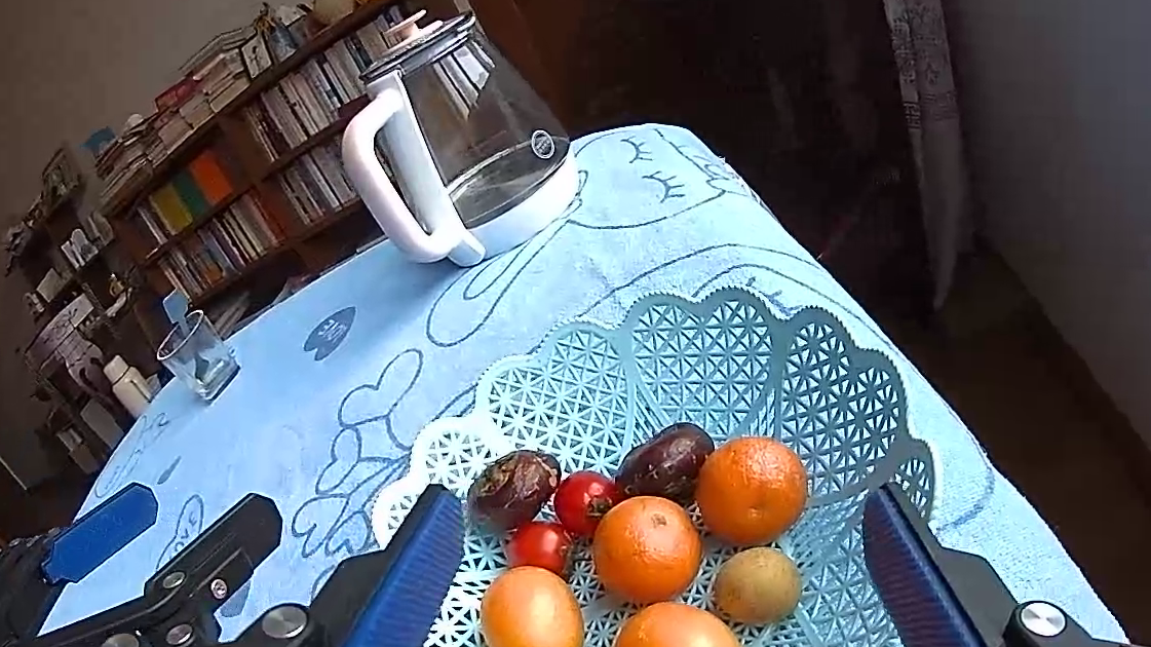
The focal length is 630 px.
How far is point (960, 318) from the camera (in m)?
1.138
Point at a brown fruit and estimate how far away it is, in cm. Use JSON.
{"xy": [758, 585], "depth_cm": 19.0}
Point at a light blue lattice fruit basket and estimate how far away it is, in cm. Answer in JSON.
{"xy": [718, 363], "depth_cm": 27.0}
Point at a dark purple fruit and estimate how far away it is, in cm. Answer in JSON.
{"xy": [512, 488], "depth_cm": 23.8}
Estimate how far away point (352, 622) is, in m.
0.076
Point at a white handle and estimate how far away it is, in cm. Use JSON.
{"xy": [387, 112], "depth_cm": 42.2}
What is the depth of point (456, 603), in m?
0.231
